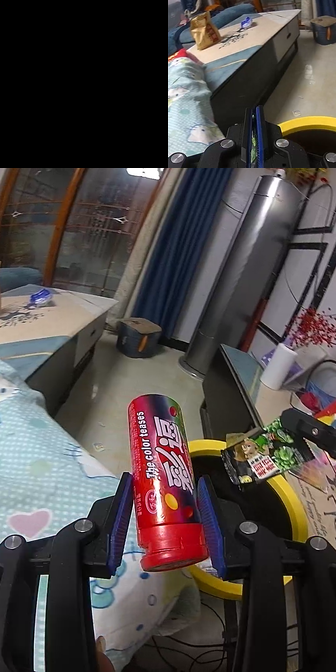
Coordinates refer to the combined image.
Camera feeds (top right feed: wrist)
direct distance the blue wrapper at <247, 23>–the gold bag at <204, 31> (inches) = 13.9
direct distance the spot at <332, 58>–the coffee table at <252, 38> (inches) = 31.1
direct distance the spot at <298, 123>–the spot at <287, 144> (inches) = 9.3
